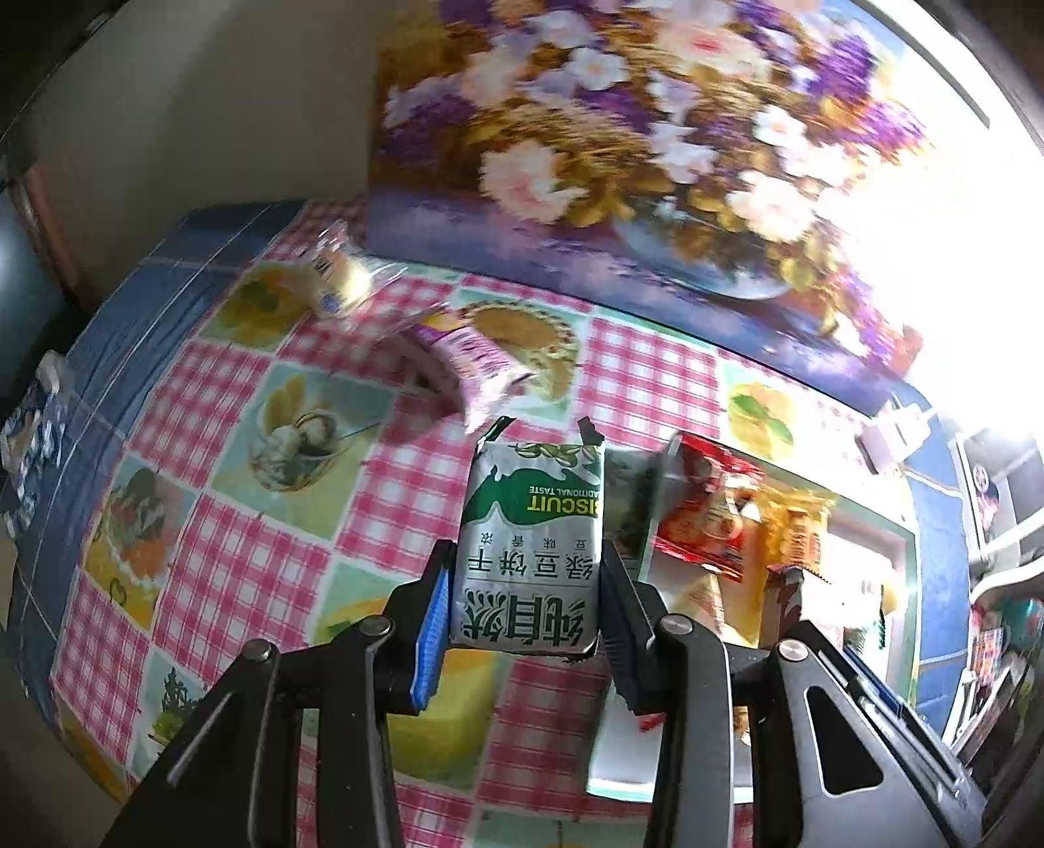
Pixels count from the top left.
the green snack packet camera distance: 4.3 inches
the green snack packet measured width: 1.5 inches
